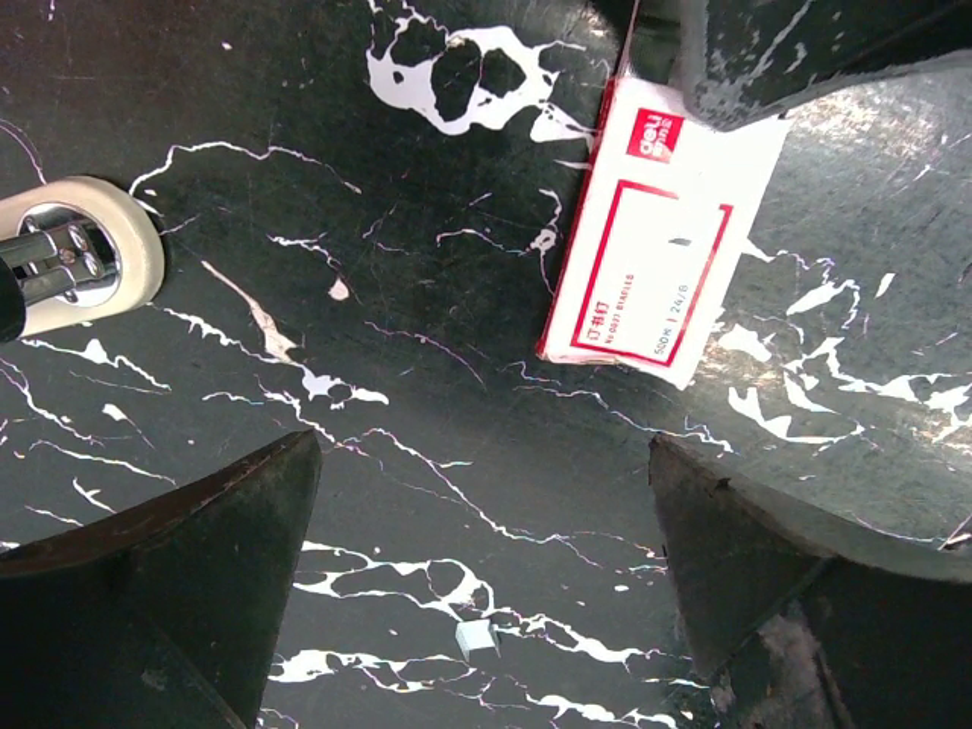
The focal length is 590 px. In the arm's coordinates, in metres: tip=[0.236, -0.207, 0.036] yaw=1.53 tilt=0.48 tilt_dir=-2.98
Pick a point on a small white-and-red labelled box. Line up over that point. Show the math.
Small white-and-red labelled box: at (676, 186)
Spot straight below the gripper: (490, 401)
Gap right in the image ≈ 0.042 m
Gap up in the image ≈ 0.064 m
Image right, in the arm's axes = (cos(yaw), sin(yaw)) = (cos(1.53), sin(1.53)) = (0.041, 0.999)
Image up, in the arm's axes = (-sin(yaw), cos(yaw)) = (-0.999, 0.041)
Move = gap right × image right + gap up × image up = 0.042 × (0.041, 0.999) + 0.064 × (-0.999, 0.041) = (-0.062, 0.045) m
New position = tip + move = (0.236, -0.207) + (-0.062, 0.045) = (0.174, -0.162) m
Distance to move = √((-0.062)² + 0.045²) = 0.077 m
Lined up already (within 0.02 m)? 0.077 ≥ 0.02, so no
